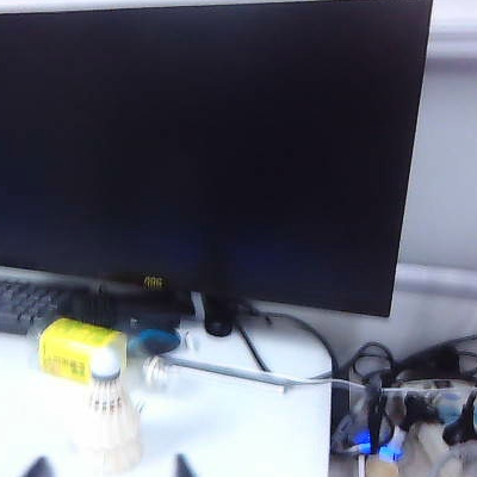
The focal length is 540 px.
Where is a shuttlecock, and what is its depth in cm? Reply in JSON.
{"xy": [107, 438], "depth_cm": 47.8}
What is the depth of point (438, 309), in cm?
68.0
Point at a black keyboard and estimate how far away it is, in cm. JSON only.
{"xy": [1, 305], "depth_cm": 74.9}
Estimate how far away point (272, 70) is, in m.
0.539
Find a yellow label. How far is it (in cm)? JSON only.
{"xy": [70, 341], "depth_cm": 60.4}
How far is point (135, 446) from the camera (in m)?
0.497
